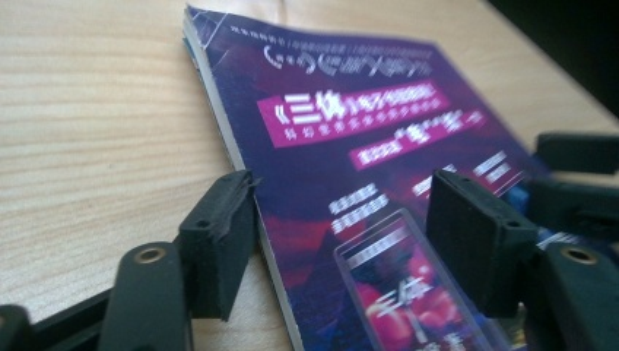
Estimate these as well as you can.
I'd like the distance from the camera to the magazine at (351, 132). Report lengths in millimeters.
153
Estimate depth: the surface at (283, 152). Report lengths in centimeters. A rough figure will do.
13
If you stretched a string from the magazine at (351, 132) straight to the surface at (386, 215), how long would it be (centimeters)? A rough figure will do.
4
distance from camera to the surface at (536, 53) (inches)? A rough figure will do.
13
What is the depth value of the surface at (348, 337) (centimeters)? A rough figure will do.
10
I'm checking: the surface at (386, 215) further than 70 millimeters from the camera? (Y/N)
Y
